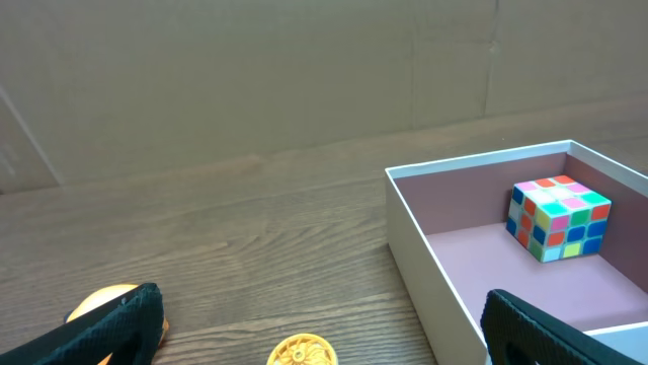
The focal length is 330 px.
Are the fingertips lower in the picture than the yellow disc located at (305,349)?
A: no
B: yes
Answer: A
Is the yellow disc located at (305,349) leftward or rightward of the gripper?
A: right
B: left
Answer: B
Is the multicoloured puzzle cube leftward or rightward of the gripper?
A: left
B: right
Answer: B
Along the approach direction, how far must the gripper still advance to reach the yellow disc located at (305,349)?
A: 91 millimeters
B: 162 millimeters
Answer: A
